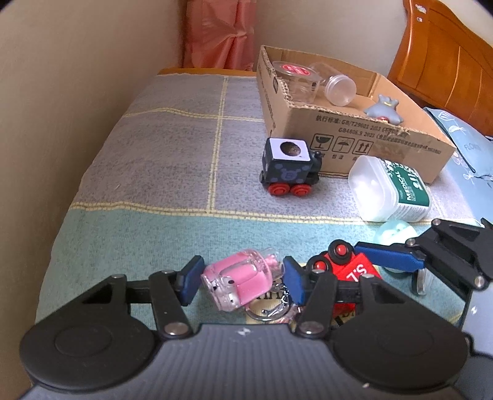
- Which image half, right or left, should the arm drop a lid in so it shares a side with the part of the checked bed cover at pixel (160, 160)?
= left
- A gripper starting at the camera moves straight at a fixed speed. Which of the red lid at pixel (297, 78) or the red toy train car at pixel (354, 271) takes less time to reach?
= the red toy train car
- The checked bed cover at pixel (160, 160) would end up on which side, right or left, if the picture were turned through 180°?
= right
